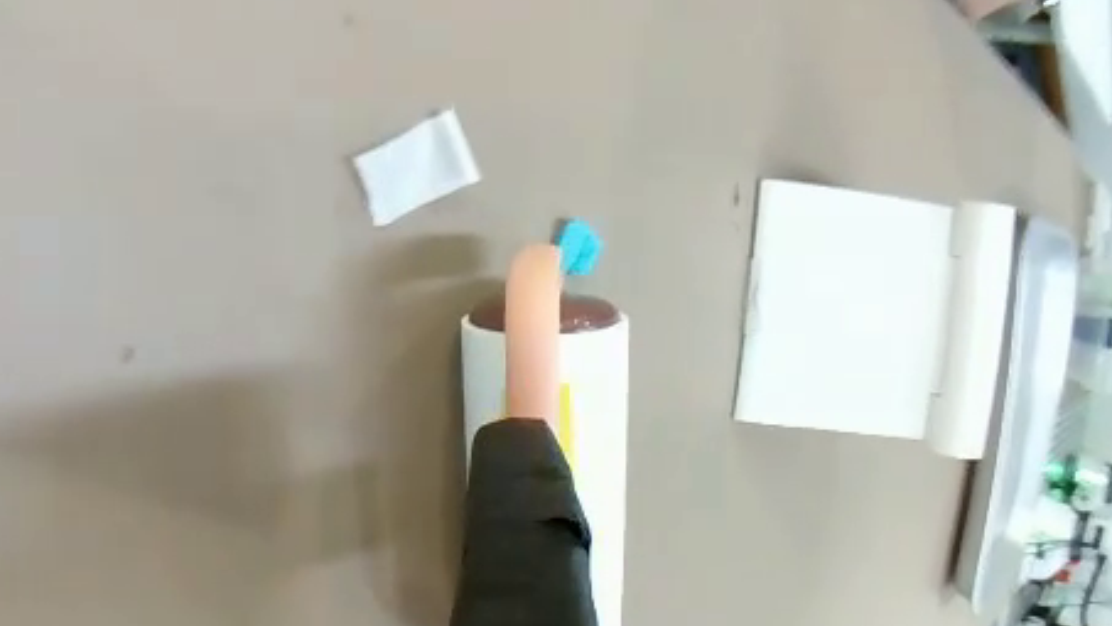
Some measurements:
> What distance is the pale scrap from the camera at? Reply in plain English.
Maybe 22.8 centimeters.
> What's the grasp width for the pale scrap? Reply in plain English.
Maybe 2.1 centimeters.
